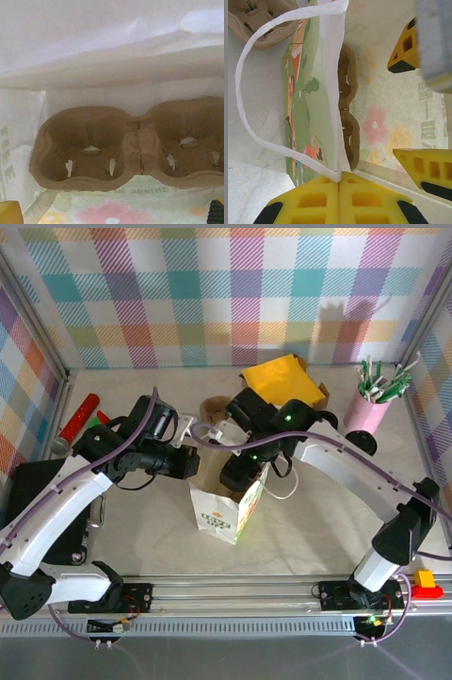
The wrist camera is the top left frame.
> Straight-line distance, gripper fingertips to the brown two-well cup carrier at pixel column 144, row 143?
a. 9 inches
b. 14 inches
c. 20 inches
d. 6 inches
d
